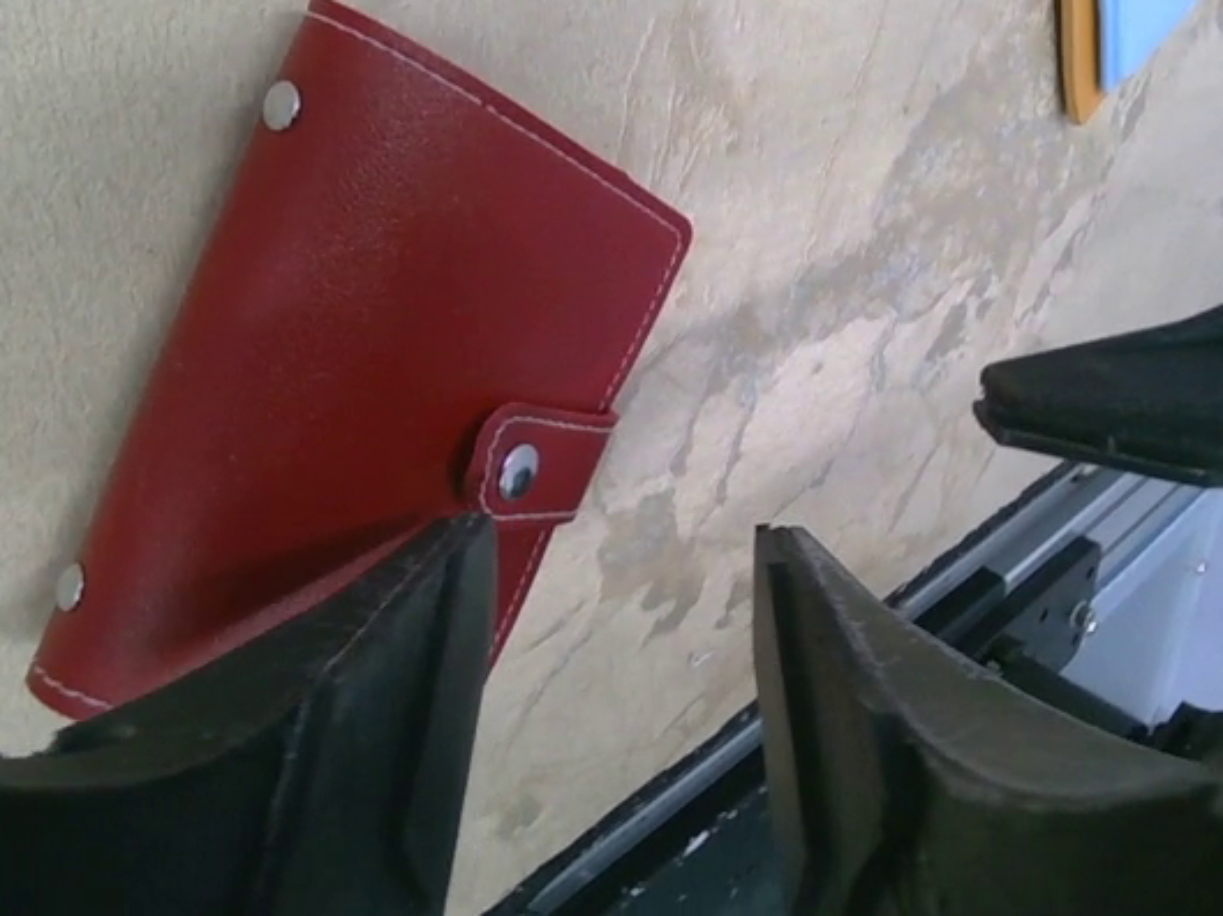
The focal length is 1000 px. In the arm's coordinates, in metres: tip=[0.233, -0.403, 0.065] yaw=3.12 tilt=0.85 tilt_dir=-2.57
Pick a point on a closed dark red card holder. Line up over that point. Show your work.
Closed dark red card holder: pixel (375, 348)
Going straight down, the gripper lands at: (526, 480)
Gap right in the image ≈ -0.022 m
Gap up in the image ≈ 0.029 m
Image right, in the arm's axes = (cos(yaw), sin(yaw)) = (cos(3.12), sin(3.12)) = (-1.000, 0.022)
Image up, in the arm's axes = (-sin(yaw), cos(yaw)) = (-0.022, -1.000)
Move = gap right * image right + gap up * image up = -0.022 * (-1.000, 0.022) + 0.029 * (-0.022, -1.000) = (0.021, -0.029) m
New position = tip + move = (0.233, -0.403) + (0.021, -0.029) = (0.254, -0.432) m
Length of the move = sqrt(0.021^2 + (-0.029)^2) = 0.036 m
Lined up to begin with (within 0.02 m)? 0.036 >= 0.02, so no
